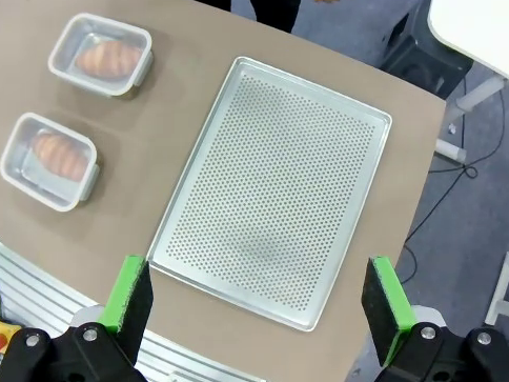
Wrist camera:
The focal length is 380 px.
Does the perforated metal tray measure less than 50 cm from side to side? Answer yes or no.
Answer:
Yes
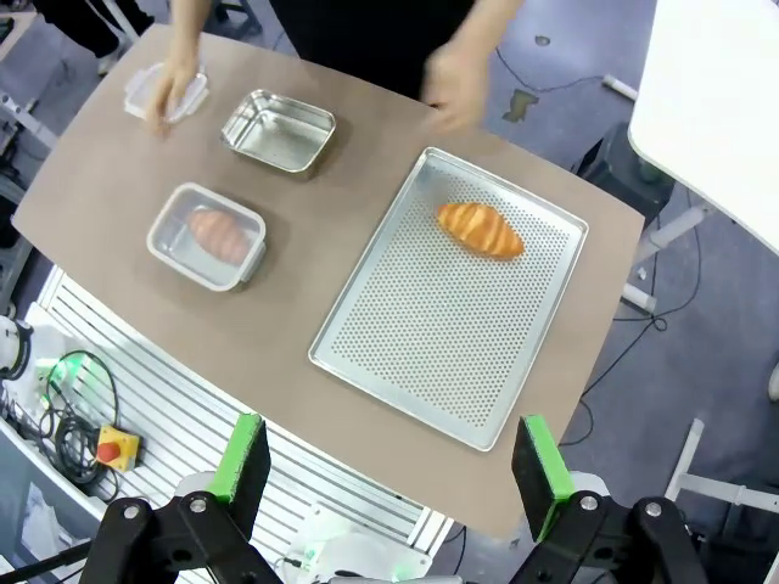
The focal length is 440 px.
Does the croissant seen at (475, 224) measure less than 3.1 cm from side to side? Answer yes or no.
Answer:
No
